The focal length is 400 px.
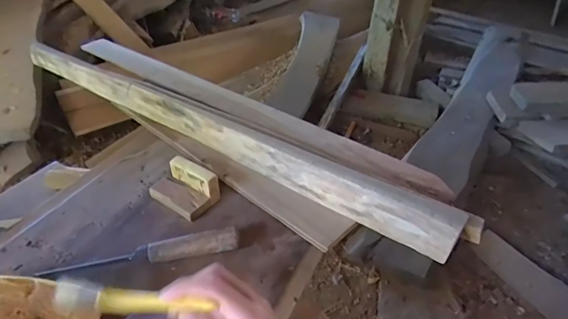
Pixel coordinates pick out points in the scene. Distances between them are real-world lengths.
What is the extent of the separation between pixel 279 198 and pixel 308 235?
71 millimetres

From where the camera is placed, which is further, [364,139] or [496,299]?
[364,139]

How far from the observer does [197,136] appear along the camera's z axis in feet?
2.127

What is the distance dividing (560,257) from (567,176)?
0.352 metres

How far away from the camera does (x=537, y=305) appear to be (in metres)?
1.201

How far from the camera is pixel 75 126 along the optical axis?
177.6 centimetres

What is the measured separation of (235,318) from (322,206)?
24.9cm

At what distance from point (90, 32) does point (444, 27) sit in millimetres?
2027

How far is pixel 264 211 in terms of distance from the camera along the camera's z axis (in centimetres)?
54.8

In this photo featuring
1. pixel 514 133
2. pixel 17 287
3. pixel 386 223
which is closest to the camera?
pixel 17 287

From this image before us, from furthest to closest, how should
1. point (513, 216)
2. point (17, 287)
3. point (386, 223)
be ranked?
point (513, 216) → point (386, 223) → point (17, 287)

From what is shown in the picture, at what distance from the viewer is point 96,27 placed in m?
2.174

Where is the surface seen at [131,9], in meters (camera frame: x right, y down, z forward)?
(-0.959, -0.946, 2.499)

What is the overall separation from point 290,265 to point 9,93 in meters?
1.553

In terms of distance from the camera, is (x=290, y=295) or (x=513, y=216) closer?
(x=290, y=295)

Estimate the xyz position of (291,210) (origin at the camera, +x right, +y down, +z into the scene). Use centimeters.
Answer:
(1.0, 6.8, 53.1)

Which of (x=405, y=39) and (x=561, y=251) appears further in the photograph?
(x=405, y=39)

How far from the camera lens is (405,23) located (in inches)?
80.04

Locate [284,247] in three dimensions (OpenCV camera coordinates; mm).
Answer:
(0, 112, 511)

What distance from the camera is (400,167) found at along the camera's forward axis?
58.6cm

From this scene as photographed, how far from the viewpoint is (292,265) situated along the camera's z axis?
0.491 m

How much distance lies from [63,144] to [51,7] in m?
0.747

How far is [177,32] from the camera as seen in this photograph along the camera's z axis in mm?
2745
